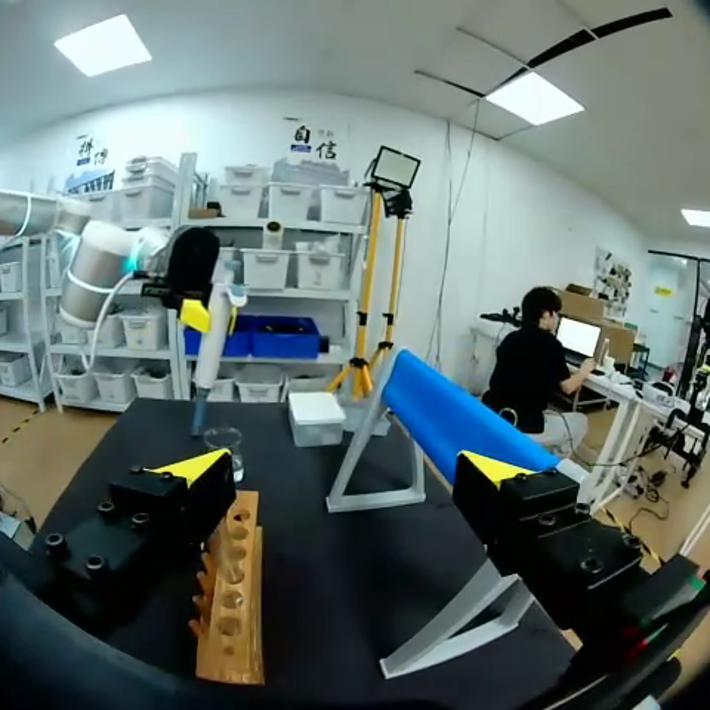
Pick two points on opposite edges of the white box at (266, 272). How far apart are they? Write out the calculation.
Actual span ~ 22.5 cm
Edges: (266, 250), (266, 289)
Span in pixels = 289 - 250 = 39 px
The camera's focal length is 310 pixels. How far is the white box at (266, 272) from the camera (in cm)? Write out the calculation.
Depth = focal length * actual span / span in pixels = 310 * 22.5 / 39 = 178.8 cm
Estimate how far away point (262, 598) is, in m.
0.269
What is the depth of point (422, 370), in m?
0.328
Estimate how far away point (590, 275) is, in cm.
305.2
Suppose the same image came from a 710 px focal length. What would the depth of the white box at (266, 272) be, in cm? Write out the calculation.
Depth = focal length * actual span / span in pixels = 710 * 22.5 / 39 = 409.6 cm
